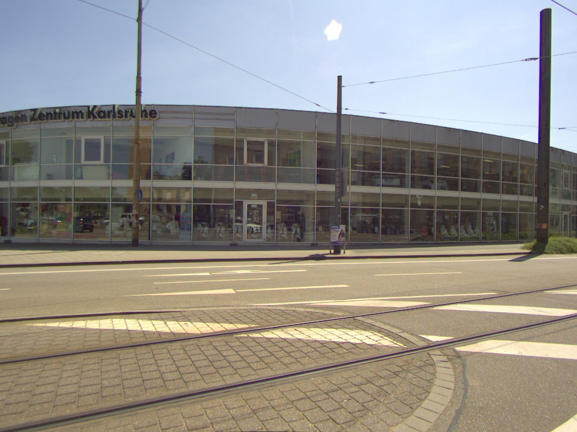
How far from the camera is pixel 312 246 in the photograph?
1790 cm

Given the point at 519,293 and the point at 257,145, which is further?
the point at 257,145

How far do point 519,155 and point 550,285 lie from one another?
23286 mm

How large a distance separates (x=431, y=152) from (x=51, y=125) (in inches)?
930

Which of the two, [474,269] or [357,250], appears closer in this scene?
[474,269]

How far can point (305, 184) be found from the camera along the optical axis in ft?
64.2

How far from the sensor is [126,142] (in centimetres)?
2161

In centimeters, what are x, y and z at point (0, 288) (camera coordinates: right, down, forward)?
(-624, 151, 734)

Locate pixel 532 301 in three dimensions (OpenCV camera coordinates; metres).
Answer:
(4.45, 1.50, 6.73)

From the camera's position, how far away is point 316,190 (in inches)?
805

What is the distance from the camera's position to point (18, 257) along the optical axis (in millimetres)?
12177

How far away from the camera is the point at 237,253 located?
14759 mm

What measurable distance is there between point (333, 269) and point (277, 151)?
526 inches

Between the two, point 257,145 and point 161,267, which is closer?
point 161,267

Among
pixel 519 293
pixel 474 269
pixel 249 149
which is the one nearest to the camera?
pixel 519 293

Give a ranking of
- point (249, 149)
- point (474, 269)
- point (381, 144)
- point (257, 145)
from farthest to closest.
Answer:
point (249, 149)
point (257, 145)
point (381, 144)
point (474, 269)

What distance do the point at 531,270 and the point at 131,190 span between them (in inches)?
647

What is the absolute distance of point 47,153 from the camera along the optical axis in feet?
63.3

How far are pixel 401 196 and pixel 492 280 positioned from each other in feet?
47.4

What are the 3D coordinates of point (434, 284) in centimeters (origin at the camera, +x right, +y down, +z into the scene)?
(337, 153, 843)

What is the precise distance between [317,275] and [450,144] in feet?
57.8

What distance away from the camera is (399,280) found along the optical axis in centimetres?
901

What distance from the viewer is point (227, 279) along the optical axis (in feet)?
29.0
